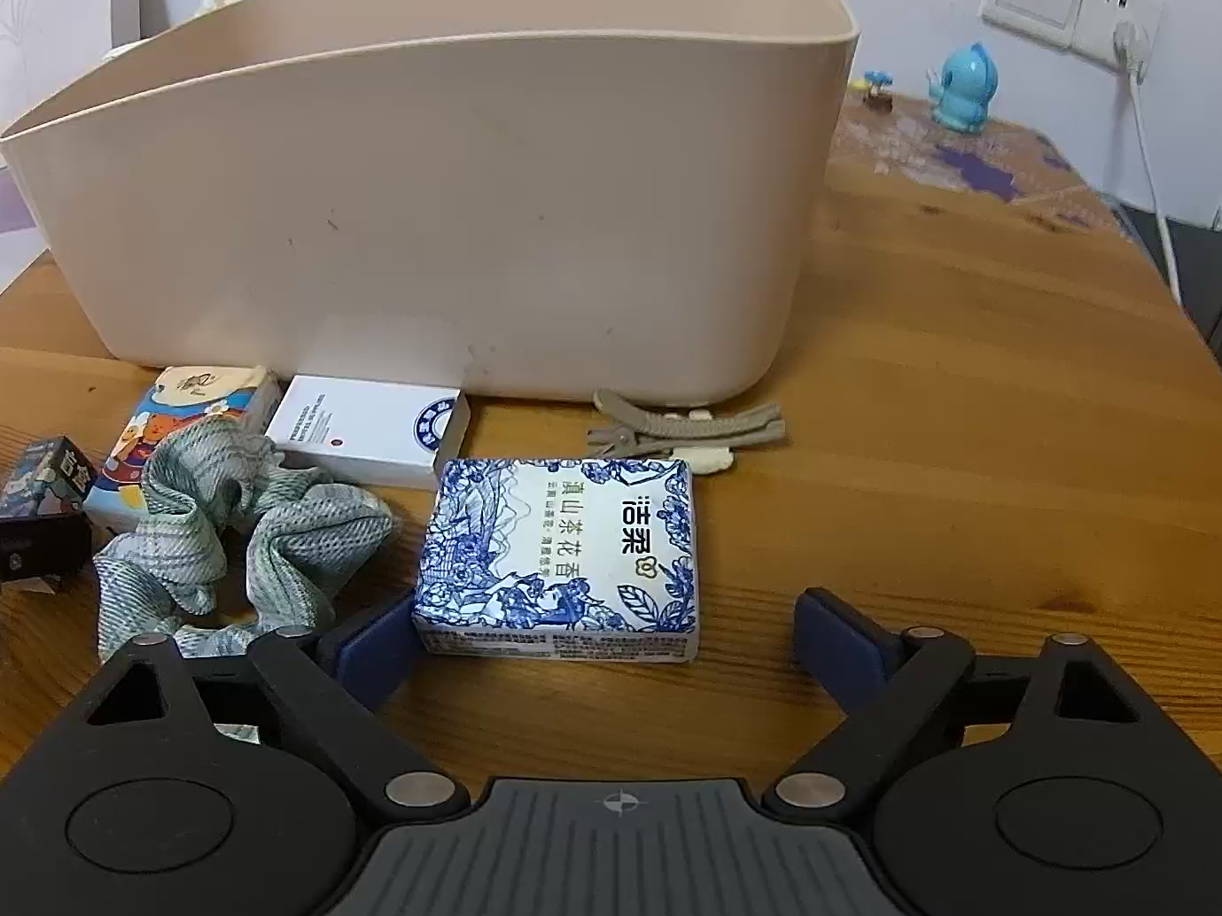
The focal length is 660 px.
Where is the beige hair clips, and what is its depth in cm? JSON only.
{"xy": [686, 430], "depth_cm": 19.3}
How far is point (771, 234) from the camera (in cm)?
15.4
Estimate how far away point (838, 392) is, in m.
0.22
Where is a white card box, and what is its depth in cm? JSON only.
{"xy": [367, 430], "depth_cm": 18.3}
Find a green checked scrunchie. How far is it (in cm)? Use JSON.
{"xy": [235, 522], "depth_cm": 14.6}
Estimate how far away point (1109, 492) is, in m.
0.19
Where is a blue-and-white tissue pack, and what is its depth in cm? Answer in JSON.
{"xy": [561, 558], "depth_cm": 14.7}
